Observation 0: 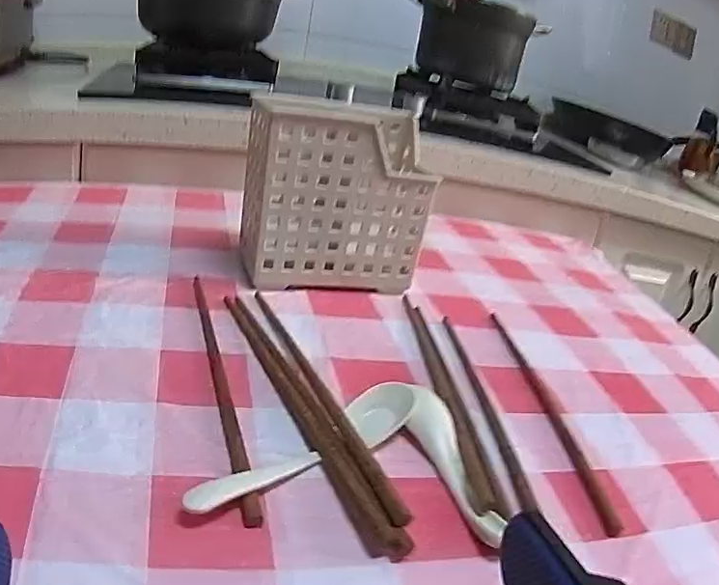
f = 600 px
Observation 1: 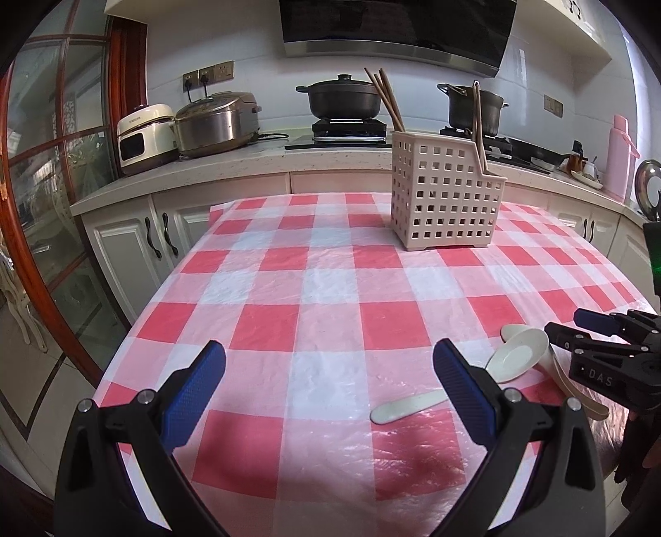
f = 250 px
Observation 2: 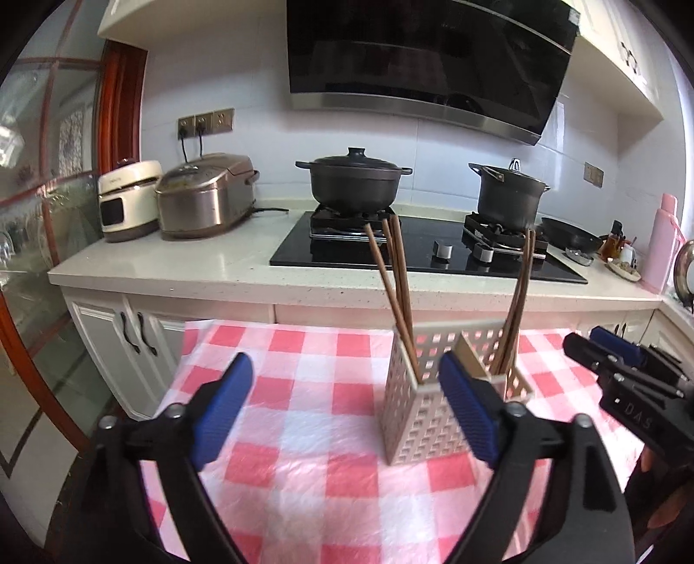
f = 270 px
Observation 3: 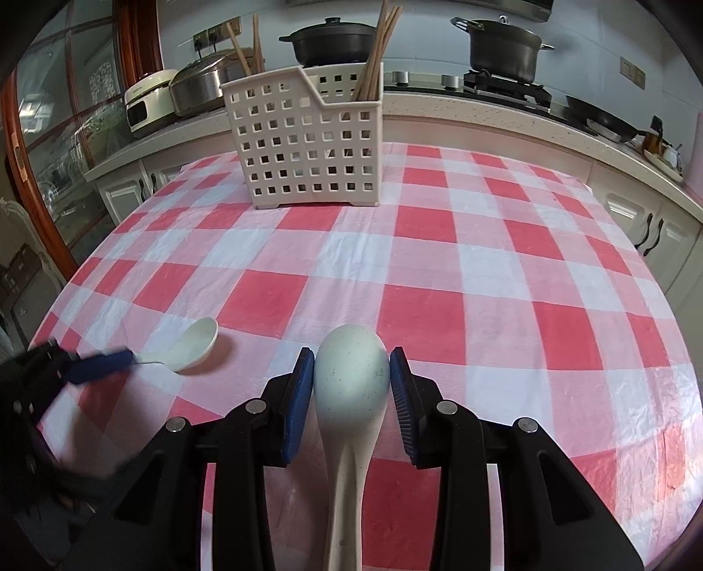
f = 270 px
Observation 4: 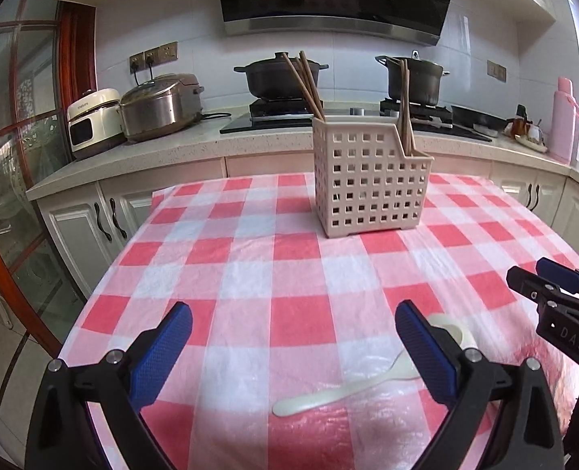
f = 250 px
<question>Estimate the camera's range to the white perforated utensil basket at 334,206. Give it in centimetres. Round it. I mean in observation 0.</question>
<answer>Somewhere near 47 centimeters.</answer>
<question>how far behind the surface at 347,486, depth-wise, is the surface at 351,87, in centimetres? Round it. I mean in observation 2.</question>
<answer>Roughly 43 centimeters.</answer>
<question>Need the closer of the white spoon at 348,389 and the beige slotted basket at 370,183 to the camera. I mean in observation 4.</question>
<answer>The white spoon.</answer>
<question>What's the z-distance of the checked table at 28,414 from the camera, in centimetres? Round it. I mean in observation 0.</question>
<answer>Around 29 centimeters.</answer>
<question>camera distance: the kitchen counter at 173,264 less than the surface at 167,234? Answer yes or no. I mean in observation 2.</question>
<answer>yes</answer>
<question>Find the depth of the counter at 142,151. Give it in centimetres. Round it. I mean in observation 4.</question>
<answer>Estimated at 52 centimeters.</answer>
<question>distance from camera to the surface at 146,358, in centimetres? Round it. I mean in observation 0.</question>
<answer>Around 36 centimeters.</answer>
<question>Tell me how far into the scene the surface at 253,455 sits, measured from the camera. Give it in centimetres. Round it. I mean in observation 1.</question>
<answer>Depth: 12 centimeters.</answer>
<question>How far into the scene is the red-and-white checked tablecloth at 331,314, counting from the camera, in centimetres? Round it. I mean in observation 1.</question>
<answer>23 centimeters.</answer>
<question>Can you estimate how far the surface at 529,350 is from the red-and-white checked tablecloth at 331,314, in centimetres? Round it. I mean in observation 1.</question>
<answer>I get 19 centimeters.</answer>
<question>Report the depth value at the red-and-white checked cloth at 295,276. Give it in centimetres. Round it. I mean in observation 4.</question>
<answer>It's 27 centimeters away.</answer>
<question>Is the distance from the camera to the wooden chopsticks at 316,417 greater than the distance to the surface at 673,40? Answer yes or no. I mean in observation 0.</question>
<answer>no</answer>
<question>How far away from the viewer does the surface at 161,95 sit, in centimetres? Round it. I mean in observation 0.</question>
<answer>Close to 72 centimeters.</answer>
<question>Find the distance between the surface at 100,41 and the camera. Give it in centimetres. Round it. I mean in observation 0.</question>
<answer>The surface at 100,41 sits about 108 centimeters away.</answer>
